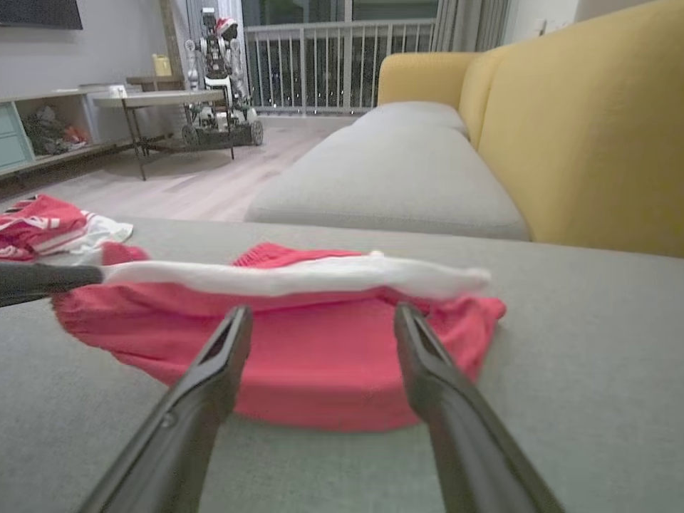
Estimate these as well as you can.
Pixel column 524, row 123 lies at roughly 88.9 cm from the camera.
The scene depth at pixel column 222, row 30 is 289.5 cm.
The distance from the camera to pixel column 205, row 206 comes out to 173.9 cm.
Pixel column 344, row 194 lies at roughly 71.9 cm from the camera.
The 3D distance between pixel column 222, row 30 and pixel column 308, row 465 comes to 346.3 cm.
The actual distance between pixel column 205, row 206 and pixel column 218, row 374 is close to 180.6 cm.
